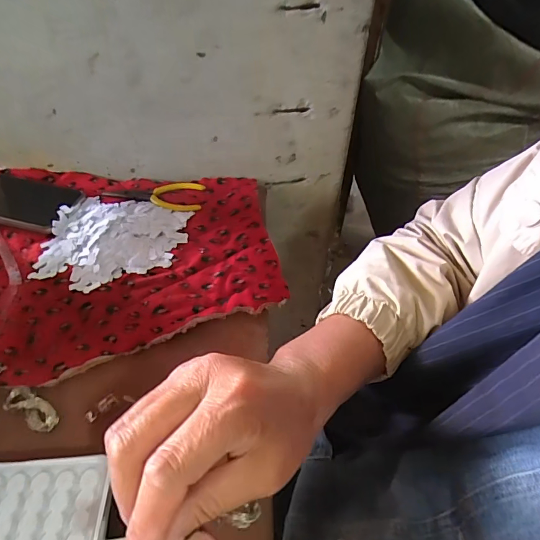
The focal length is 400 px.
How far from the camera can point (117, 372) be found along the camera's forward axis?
1.137 feet

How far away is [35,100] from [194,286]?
0.898 ft

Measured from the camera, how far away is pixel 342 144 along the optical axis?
0.501m

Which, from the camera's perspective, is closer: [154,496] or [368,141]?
[154,496]

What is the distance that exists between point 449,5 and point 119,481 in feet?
2.882

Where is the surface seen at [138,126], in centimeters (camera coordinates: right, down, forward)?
(-15.3, -16.7, 47.0)

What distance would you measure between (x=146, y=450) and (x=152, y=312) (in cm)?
21.7

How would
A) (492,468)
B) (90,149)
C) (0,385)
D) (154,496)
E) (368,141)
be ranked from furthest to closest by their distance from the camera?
(368,141)
(90,149)
(0,385)
(492,468)
(154,496)

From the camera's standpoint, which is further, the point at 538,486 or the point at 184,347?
the point at 184,347

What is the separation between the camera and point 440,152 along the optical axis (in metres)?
0.762

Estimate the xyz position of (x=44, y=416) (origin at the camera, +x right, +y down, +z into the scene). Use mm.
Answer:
(-177, 115, 317)

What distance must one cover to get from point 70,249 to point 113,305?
98 mm

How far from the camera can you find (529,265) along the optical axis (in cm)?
22.2

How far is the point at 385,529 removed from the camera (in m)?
0.326

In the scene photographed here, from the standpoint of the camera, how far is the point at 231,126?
1.573 ft

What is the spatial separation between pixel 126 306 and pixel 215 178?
214 mm

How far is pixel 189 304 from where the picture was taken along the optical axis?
38.8 centimetres

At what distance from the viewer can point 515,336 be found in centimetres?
23.6

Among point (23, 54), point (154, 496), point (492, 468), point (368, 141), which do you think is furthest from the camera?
point (368, 141)

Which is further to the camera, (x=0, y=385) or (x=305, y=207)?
(x=305, y=207)

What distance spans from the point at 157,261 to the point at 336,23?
0.961 ft

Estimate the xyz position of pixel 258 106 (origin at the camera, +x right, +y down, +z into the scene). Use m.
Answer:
(-0.013, -0.186, 0.459)

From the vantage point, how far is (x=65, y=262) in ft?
1.390
